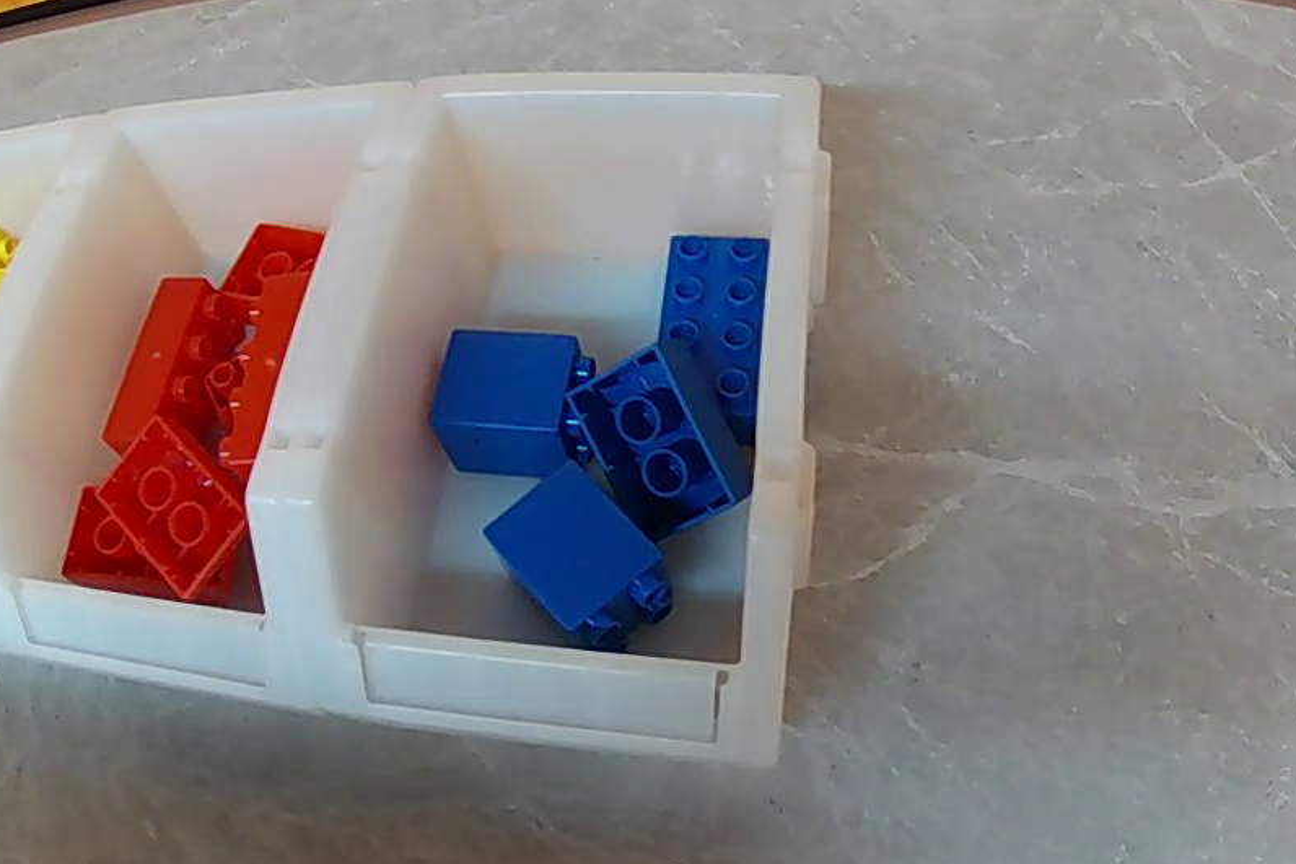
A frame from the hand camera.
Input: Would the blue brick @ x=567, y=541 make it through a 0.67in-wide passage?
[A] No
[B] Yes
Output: [A]
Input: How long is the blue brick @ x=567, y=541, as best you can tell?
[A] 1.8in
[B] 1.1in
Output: [A]
